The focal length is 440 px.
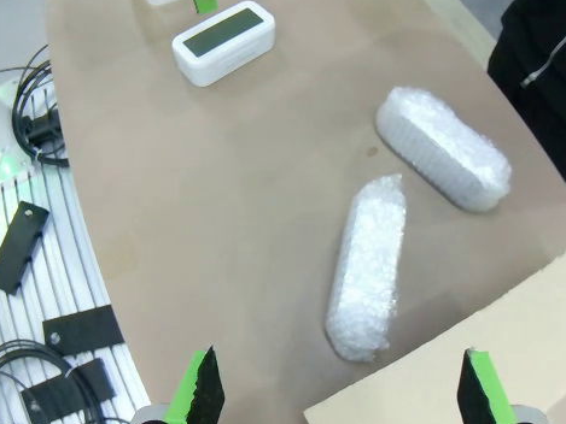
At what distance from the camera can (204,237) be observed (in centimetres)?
48.9

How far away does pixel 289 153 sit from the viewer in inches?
20.92

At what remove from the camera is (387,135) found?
52.0cm

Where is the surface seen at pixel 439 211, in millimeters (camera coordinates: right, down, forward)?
(189, -2, 504)

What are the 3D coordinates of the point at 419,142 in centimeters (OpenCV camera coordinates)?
(15.4, -8.0, 47.9)

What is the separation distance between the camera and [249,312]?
0.456m

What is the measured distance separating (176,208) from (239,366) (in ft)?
0.637

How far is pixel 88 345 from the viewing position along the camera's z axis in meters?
0.562

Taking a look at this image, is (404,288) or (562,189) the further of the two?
(562,189)

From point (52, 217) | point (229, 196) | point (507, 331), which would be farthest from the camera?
point (52, 217)

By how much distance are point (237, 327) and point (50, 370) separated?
13.09 inches

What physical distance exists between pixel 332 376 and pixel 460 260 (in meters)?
0.201

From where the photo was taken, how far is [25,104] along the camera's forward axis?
2.330 ft

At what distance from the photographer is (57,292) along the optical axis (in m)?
0.605

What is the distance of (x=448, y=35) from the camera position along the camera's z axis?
62.1 centimetres

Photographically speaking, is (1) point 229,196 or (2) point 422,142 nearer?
(2) point 422,142

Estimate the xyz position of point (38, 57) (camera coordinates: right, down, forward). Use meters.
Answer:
(-1.130, -0.717, 1.707)

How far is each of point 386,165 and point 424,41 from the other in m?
0.239

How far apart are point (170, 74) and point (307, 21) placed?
218 mm

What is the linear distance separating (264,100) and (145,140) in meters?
0.163

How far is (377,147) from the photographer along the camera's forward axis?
1.760ft

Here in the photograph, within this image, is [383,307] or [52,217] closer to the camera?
[383,307]

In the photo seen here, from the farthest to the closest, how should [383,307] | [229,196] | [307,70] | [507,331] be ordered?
[307,70], [229,196], [383,307], [507,331]
